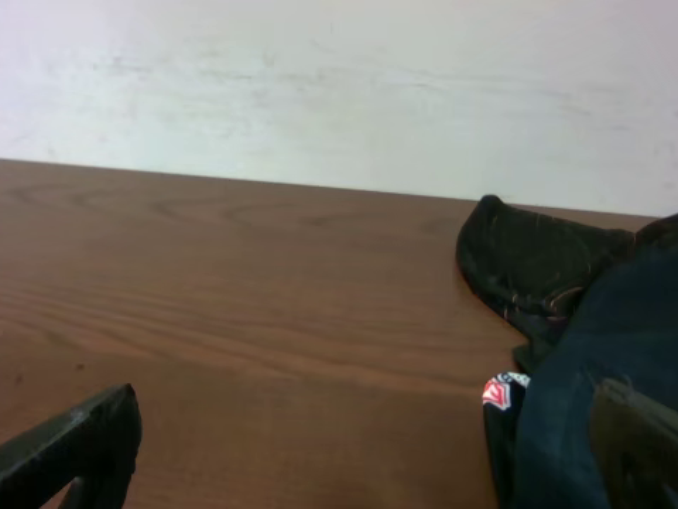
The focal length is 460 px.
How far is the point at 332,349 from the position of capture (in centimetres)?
35.5

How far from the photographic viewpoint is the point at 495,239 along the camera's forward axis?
48.9 centimetres

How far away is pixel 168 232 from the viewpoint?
0.514m

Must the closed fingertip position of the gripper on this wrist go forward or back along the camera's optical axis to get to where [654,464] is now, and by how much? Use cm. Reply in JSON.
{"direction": "back", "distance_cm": 2.1}

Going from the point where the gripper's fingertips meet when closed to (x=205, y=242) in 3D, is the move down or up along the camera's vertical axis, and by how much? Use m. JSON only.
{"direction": "up", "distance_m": 0.047}

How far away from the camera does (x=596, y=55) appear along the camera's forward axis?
0.485m

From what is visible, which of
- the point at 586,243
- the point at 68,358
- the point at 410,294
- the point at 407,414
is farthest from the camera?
the point at 586,243

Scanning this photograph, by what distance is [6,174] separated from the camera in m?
0.654

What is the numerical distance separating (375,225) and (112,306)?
11.06 inches

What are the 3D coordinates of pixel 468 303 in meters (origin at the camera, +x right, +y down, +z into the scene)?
(0.116, 0.044, 0.406)

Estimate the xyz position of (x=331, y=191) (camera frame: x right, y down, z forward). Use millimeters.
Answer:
(-10, -84, 616)

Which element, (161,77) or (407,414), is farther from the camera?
(161,77)

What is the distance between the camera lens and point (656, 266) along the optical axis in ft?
1.275

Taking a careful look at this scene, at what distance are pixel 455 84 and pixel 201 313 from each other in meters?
0.380

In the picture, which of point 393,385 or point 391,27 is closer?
point 393,385

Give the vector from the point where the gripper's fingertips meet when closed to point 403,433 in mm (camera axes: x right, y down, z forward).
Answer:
(37, 79, 195)

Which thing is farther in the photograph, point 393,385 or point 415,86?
point 415,86

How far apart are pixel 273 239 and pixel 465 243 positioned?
0.207m

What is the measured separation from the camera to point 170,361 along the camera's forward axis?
344 millimetres

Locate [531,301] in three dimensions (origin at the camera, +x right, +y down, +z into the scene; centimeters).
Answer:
(16.9, 4.1, 39.3)

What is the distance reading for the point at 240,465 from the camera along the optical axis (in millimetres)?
271

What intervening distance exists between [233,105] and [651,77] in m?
0.492

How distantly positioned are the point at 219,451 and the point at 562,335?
0.269 metres

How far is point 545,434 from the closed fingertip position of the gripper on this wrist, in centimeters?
21.1

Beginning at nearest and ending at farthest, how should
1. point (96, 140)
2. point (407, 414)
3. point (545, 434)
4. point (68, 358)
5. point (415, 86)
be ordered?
point (545, 434) → point (407, 414) → point (68, 358) → point (415, 86) → point (96, 140)

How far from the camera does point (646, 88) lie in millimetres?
489

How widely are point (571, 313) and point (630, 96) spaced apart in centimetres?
28.9
